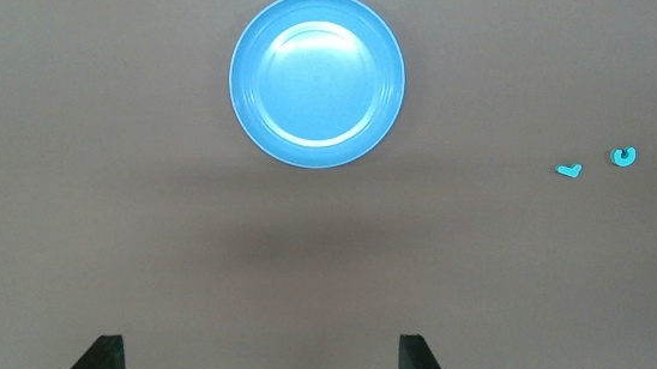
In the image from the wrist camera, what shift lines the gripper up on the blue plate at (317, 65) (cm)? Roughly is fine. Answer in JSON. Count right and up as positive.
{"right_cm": 4, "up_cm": 15}
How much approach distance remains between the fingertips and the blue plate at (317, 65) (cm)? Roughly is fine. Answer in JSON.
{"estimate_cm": 39}
